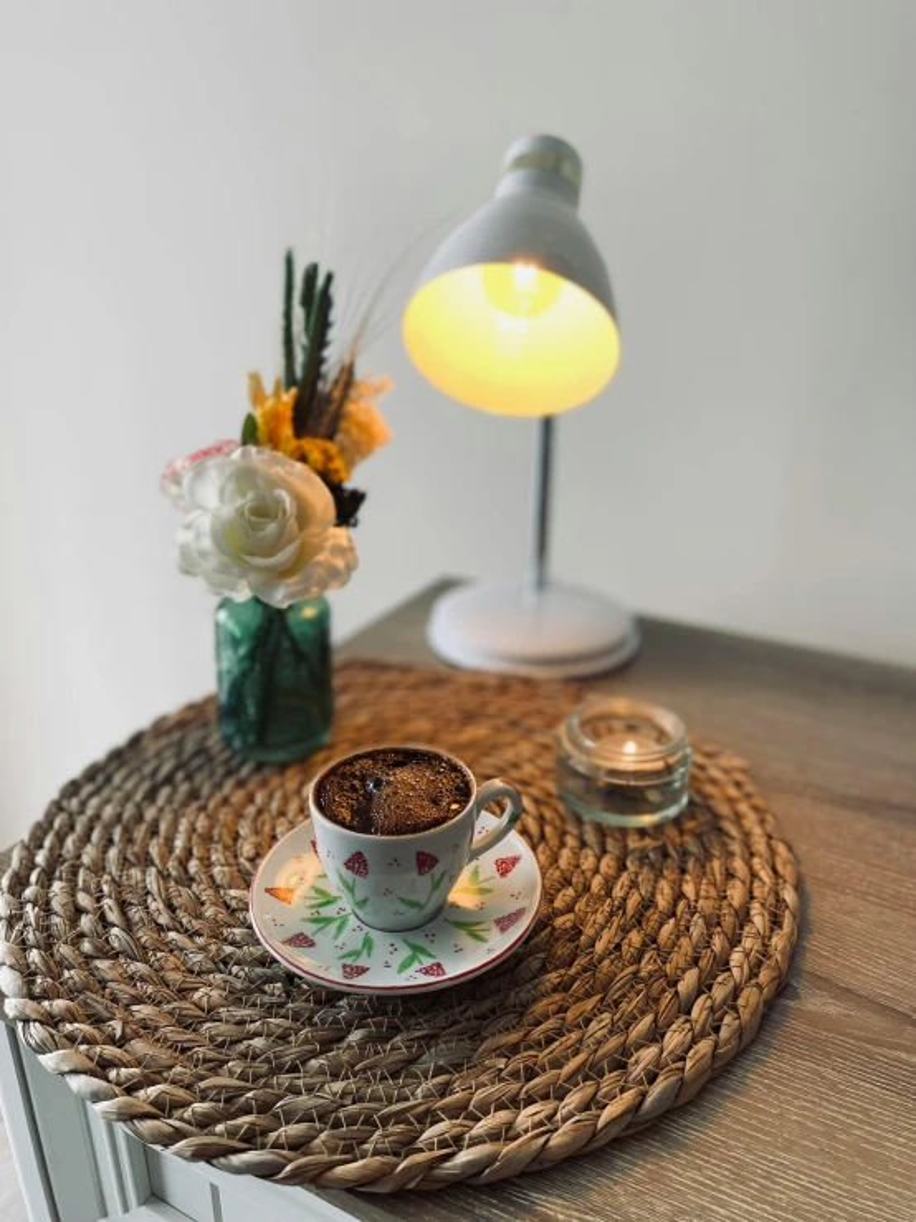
[request] Find the depth of the green glass jar at <273, 678>. (Unit: centimetres) Round it. Digits only.
[reply] 77
[request] Give me the longest visible dimension of the floral saucer at <392, 956>. (Unit: centimetres) Round it. Digits only.
[reply] 12
[request] Can you estimate how wide the coffee cup at <407, 857> actually is? (Unit: centimetres) Round it. Digits only.
[reply] 8
[request] Any idea how wide the glass candle holder at <624, 763> is? (Unit: centimetres) Round it. Digits only.
[reply] 7
